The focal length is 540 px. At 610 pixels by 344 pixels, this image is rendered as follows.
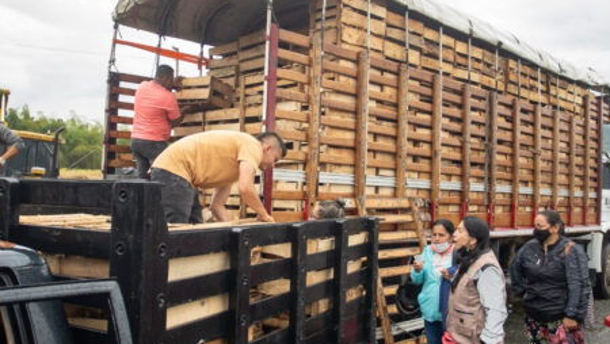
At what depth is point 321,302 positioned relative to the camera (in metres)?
2.97

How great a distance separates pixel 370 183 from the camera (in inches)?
225

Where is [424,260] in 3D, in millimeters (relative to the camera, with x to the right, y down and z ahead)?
(1167, 861, 5234)

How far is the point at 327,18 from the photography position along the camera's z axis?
5681mm

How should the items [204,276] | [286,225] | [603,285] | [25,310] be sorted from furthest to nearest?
1. [603,285]
2. [286,225]
3. [204,276]
4. [25,310]

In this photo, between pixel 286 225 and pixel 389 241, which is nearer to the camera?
pixel 286 225

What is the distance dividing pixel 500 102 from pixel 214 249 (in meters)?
6.54

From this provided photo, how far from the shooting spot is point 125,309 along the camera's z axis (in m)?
1.58

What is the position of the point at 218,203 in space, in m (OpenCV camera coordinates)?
(-0.68, 0.25, 4.25)

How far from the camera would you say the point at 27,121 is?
148 ft

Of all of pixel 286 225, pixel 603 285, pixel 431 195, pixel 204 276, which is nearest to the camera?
pixel 204 276

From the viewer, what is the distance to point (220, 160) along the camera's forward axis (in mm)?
3818

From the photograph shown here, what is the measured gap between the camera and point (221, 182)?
398cm

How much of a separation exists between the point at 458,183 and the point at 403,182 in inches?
49.5

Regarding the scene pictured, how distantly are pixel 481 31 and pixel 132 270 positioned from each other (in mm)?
6758

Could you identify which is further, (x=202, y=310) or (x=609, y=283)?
(x=609, y=283)

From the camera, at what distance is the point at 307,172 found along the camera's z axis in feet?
16.8

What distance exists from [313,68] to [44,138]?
280 inches

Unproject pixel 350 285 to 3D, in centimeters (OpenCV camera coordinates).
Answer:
(28, 68, 327)

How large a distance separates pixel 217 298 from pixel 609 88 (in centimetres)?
1107

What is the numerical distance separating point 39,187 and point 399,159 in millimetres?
4473

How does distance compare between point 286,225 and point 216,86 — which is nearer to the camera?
point 286,225

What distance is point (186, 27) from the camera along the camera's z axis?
6877mm
